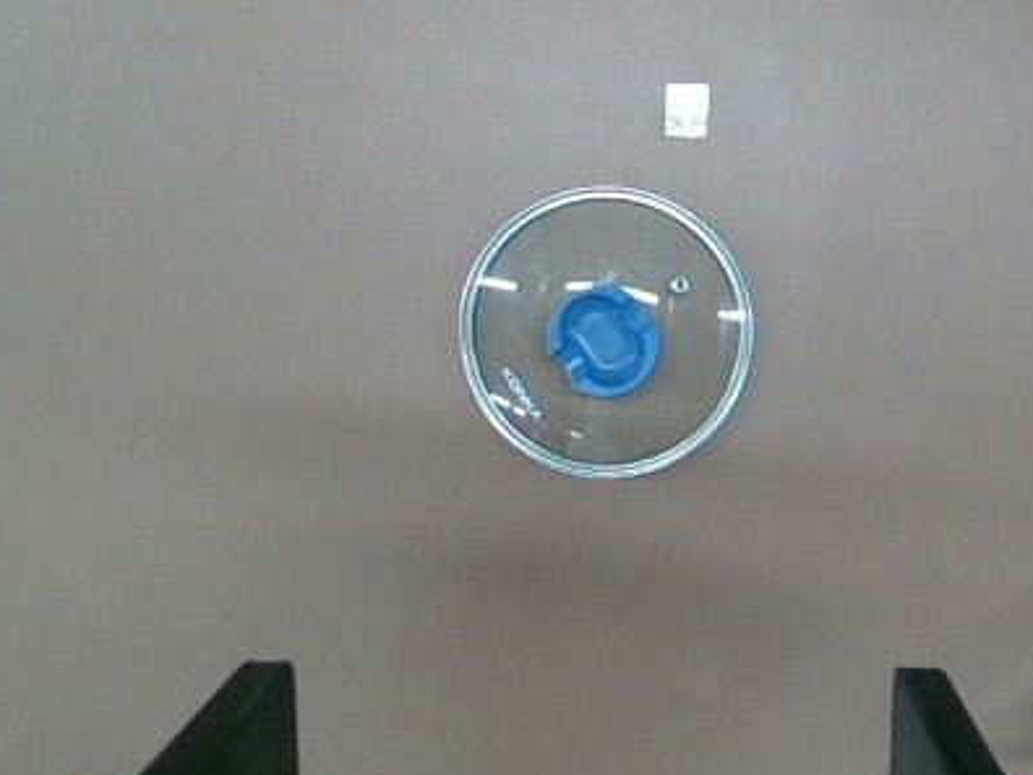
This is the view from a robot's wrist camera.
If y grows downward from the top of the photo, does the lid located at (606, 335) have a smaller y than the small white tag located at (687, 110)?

no

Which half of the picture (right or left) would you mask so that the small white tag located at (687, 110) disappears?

right

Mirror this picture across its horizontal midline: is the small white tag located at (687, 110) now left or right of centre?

right

